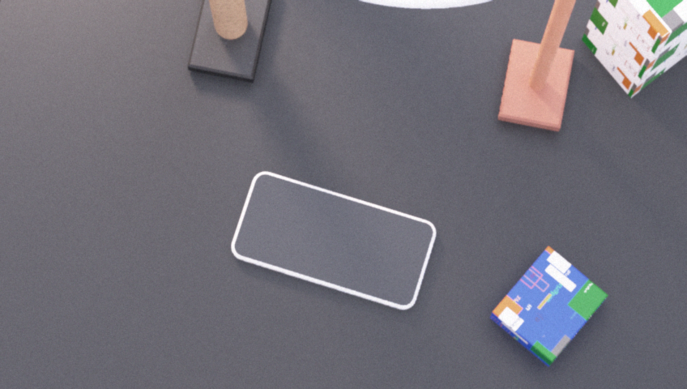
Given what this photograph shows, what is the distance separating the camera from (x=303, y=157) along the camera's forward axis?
1595mm

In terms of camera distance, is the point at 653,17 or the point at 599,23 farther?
the point at 599,23

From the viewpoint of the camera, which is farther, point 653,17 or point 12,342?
point 12,342

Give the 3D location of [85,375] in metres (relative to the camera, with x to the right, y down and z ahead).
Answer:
(-0.209, 0.147, 1.555)

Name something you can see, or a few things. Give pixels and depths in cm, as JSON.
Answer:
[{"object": "phone", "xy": [334, 240], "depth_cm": 157.1}]

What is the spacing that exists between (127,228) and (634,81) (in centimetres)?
43.4

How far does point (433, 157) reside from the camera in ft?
5.23

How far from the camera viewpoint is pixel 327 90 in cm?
160.8

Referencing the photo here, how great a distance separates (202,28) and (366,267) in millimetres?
244

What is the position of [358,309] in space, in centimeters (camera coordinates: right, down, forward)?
(1.2, 9.4, 156.6)

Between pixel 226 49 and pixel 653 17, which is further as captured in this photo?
pixel 226 49

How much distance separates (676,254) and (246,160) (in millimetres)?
363

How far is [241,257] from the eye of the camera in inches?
61.74

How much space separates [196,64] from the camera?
5.240 feet

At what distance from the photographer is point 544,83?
1.58m

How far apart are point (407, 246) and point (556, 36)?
231 millimetres

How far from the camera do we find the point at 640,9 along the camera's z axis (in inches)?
57.09

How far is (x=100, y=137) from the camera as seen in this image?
5.246ft
